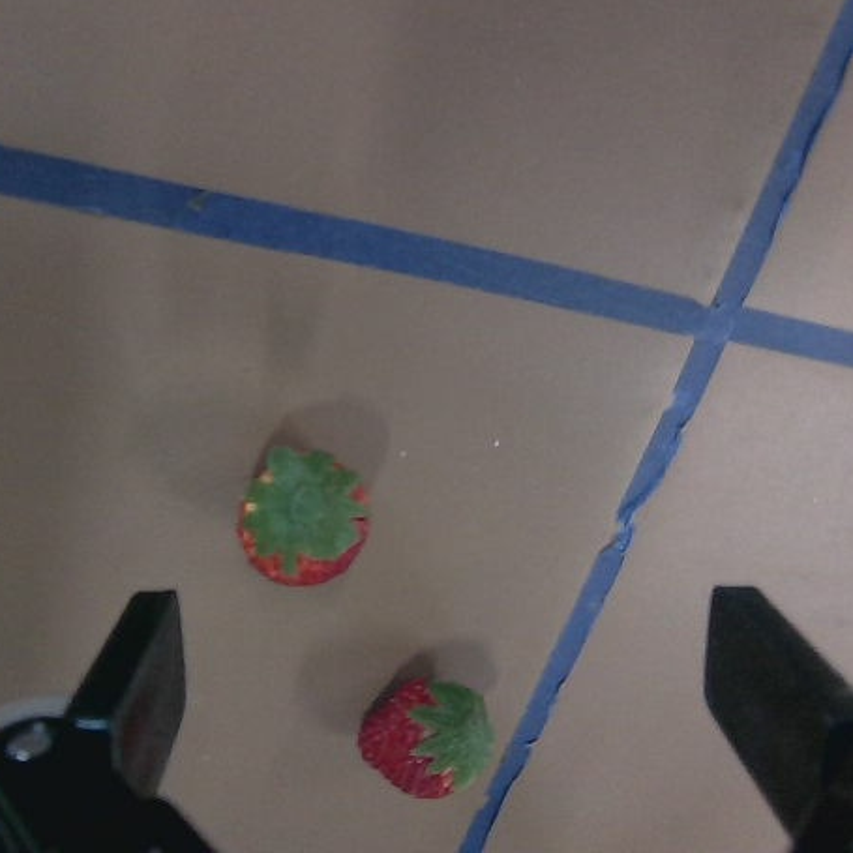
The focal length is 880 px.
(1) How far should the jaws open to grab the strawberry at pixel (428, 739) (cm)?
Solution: About 3.2 cm.
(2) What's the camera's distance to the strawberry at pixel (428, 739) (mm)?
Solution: It's about 238 mm away.
